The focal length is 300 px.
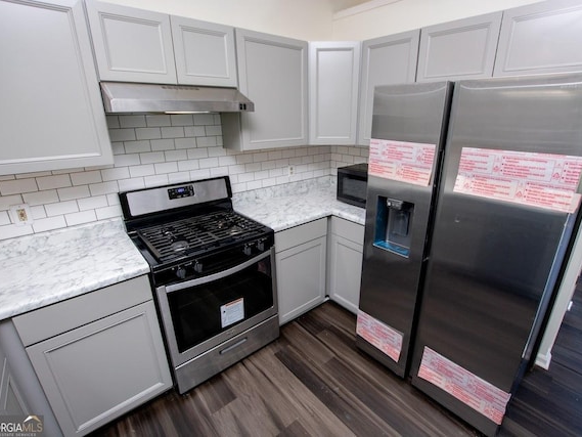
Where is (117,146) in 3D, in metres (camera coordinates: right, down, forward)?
(-1.06, -0.44, 1.89)

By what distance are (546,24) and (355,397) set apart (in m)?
2.20

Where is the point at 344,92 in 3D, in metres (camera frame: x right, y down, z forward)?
(0.41, -0.95, 2.26)

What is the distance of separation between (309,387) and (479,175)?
1.55 metres

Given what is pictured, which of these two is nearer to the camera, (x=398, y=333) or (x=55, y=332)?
(x=55, y=332)

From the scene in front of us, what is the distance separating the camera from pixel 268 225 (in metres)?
2.01

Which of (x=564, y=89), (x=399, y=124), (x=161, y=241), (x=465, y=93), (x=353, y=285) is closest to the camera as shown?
(x=564, y=89)

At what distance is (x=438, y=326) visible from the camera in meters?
1.61

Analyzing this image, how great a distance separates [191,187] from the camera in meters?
2.17

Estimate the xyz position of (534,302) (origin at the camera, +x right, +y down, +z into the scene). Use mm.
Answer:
(1054, 363, 1245)

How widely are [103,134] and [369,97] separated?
5.61 ft

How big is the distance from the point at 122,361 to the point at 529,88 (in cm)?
221

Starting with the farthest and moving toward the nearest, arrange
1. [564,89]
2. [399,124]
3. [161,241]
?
[161,241]
[399,124]
[564,89]

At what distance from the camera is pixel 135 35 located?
155 centimetres

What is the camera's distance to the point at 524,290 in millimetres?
1262

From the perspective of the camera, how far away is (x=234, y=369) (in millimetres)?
2026

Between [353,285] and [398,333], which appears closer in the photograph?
[398,333]

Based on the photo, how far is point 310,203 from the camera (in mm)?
2483

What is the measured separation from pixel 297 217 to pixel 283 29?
1512 millimetres

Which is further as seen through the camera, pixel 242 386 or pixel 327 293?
pixel 327 293

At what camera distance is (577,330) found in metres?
2.24

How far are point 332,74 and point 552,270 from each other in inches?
72.4

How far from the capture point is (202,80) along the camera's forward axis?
70.3 inches
